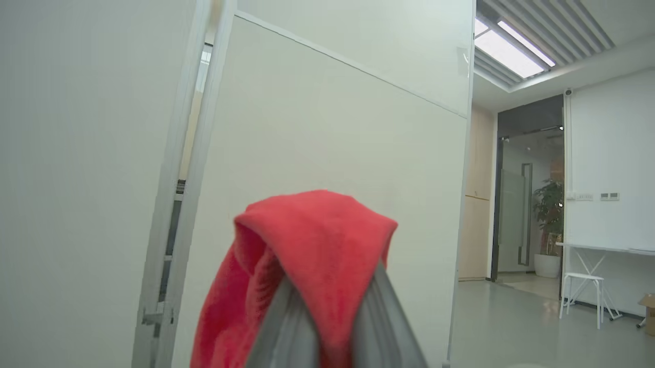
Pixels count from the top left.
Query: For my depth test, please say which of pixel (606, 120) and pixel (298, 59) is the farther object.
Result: Pixel (606, 120) sits farther back.
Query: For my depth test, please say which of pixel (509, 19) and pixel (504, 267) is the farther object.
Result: Pixel (504, 267) sits farther back.
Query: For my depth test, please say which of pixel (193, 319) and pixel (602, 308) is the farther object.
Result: Pixel (602, 308) sits farther back.
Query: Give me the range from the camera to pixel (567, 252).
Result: 2.70 m.
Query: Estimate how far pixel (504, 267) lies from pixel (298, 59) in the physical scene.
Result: About 4.11 m, straight-line.
